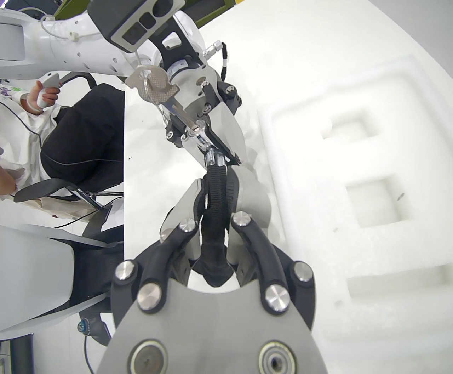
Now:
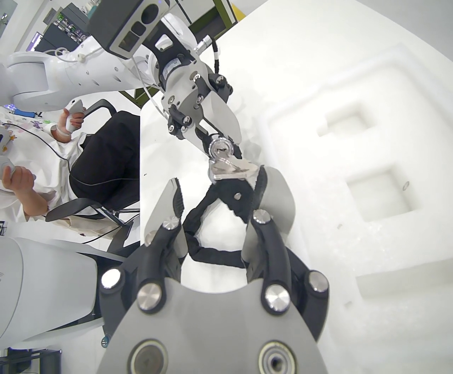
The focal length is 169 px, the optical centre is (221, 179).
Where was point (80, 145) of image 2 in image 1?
[54, 118]
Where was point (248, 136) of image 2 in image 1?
[247, 128]
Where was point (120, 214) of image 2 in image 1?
[97, 197]
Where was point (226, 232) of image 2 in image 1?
hidden
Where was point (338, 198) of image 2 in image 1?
[336, 203]
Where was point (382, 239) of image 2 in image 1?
[373, 244]
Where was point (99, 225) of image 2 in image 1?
[74, 207]
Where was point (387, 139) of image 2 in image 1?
[388, 149]
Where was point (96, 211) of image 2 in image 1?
[71, 193]
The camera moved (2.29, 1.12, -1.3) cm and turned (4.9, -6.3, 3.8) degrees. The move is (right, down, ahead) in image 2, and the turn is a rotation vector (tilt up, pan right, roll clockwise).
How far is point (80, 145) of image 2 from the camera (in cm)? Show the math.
Match in image 1: (54, 118)
Lens distortion: too large to triangulate
Depth ≈ 71.1 cm
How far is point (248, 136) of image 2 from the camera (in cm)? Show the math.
Match in image 1: (247, 128)
Lens distortion: small
With the camera's turn undone = (247, 128) rotated by (-4.9, 6.3, -3.8) degrees = (263, 140)
Parallax in x = 263 - 248 = 15 px
Pixels from centre = 263 - 221 = 42 px
Depth = (focal length * move right - pixels from centre * move ahead) / parallax = (169 * 2.29 - 42 * (-1.3)) / 15 = (387.01 - (-54.6)) / 15 = 441.61 / 15 = 29.4 cm
